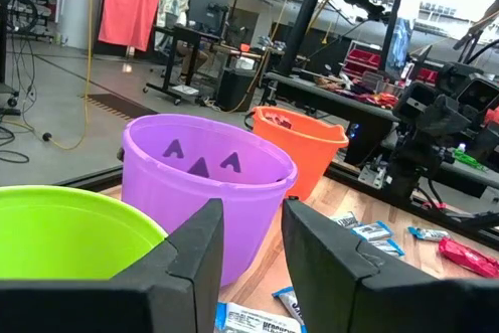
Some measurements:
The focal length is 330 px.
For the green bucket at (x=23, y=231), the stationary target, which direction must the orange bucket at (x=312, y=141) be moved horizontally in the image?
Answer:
left
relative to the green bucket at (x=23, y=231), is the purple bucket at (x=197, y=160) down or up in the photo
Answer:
up
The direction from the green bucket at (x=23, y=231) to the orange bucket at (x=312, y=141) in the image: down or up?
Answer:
up
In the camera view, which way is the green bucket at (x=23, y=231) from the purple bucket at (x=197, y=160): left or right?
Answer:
left
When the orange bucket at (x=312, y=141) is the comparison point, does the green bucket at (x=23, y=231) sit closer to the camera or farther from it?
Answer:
closer
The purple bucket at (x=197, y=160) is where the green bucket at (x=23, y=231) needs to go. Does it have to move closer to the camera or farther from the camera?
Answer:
farther
